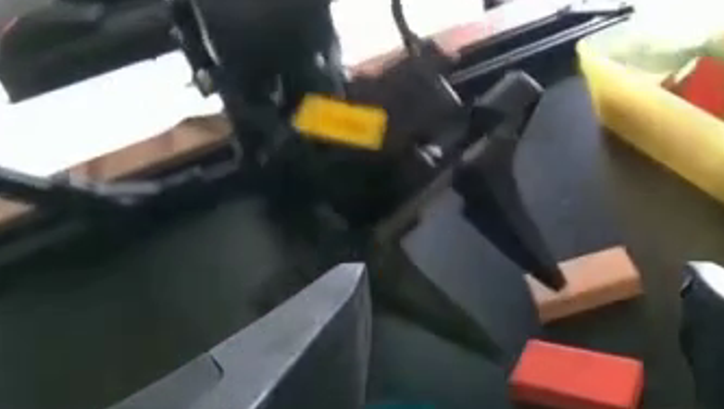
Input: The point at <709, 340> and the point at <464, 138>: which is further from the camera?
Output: point at <464, 138>
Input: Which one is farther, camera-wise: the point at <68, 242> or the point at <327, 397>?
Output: point at <68, 242>
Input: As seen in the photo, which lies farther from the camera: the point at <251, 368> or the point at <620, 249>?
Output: point at <620, 249>
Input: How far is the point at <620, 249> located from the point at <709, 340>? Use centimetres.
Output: 32.9
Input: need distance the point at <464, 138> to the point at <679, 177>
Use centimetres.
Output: 20.5
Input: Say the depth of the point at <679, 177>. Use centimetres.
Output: 46.5
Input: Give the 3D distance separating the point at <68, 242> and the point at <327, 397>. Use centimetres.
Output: 55.4
